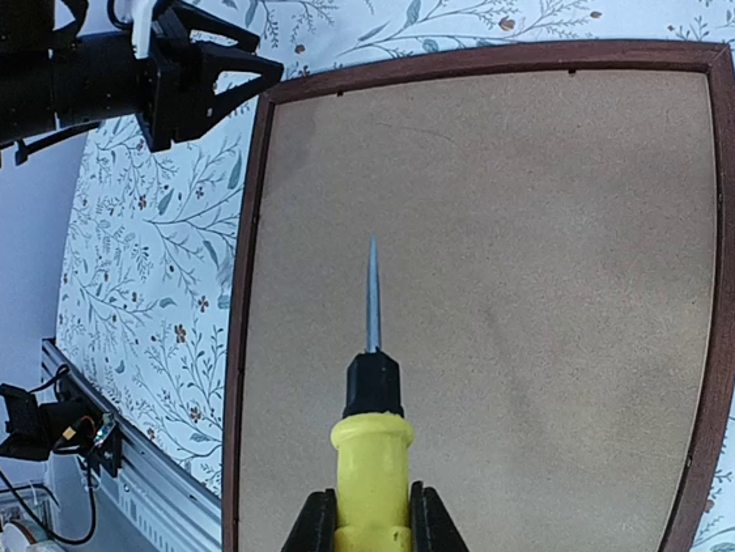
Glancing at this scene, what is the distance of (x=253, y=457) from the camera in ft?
1.064

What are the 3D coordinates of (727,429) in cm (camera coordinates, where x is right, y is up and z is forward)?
(18.8, -7.9, 17.0)

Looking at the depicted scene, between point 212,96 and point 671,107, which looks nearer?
point 671,107

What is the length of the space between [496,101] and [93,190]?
0.537m

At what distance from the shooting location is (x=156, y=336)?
41.7 cm

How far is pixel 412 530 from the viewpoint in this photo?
0.078m

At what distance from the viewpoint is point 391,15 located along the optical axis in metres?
0.293

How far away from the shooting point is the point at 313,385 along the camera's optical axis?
29.8 centimetres

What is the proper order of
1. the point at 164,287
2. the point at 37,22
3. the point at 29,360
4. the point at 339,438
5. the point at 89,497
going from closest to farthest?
the point at 339,438 → the point at 37,22 → the point at 164,287 → the point at 89,497 → the point at 29,360

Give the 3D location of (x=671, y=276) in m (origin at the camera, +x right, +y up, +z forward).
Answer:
(0.152, 0.000, 0.188)

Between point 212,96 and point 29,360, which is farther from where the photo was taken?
point 29,360

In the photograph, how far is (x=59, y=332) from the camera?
575mm

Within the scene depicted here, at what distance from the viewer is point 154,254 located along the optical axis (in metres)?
0.427

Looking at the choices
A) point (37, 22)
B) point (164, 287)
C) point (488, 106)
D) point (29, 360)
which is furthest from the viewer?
point (29, 360)

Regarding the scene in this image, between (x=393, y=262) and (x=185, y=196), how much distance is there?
0.797ft

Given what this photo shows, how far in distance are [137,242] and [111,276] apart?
0.074 metres

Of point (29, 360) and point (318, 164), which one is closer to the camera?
point (318, 164)

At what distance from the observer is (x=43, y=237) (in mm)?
594

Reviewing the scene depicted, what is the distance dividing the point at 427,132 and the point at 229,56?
13.0 cm

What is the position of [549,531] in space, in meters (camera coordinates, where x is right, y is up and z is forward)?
(0.102, -0.143, 0.207)

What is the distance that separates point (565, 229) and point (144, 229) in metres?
0.412

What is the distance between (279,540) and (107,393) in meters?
0.311

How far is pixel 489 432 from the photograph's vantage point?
0.764 feet
